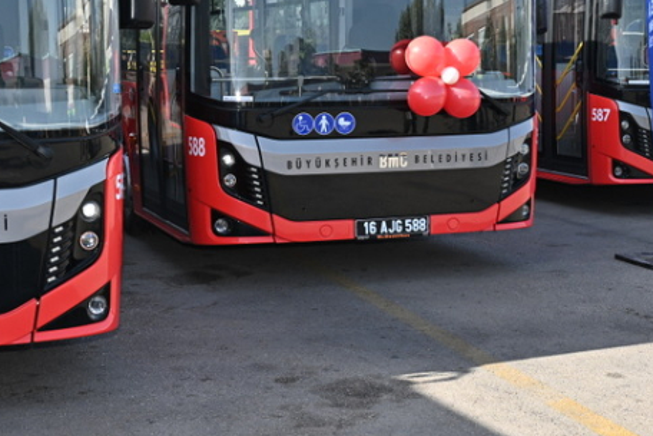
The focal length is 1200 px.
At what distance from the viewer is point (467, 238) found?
1093 centimetres

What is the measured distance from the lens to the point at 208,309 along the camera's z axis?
796 centimetres

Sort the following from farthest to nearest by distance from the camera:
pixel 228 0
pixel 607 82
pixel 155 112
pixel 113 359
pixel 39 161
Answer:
pixel 607 82
pixel 155 112
pixel 228 0
pixel 113 359
pixel 39 161

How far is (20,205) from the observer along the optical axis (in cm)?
522

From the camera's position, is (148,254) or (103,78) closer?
(103,78)

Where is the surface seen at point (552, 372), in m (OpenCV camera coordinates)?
(1.15, 0.78, 6.36)

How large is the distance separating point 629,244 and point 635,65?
94.5 inches

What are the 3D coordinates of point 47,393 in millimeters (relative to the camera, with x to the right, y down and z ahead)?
(-1378, 865, 5945)

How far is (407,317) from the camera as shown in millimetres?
7678

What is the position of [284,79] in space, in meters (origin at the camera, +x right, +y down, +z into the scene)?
(-0.29, -0.95, 8.22)

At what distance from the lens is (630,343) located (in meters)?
6.99

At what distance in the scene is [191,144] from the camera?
28.2ft

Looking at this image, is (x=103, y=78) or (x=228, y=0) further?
(x=228, y=0)

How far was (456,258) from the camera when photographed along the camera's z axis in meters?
9.87

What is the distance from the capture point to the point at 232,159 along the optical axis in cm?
825

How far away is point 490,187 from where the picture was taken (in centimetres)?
876

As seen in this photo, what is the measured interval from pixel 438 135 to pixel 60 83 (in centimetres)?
379

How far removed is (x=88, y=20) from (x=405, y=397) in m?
2.34

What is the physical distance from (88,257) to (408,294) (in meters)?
3.36

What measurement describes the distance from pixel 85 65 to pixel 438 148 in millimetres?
3671

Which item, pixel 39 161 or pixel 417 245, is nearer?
pixel 39 161

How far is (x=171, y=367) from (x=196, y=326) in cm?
101

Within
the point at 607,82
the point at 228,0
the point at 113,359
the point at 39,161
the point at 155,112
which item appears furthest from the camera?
the point at 607,82
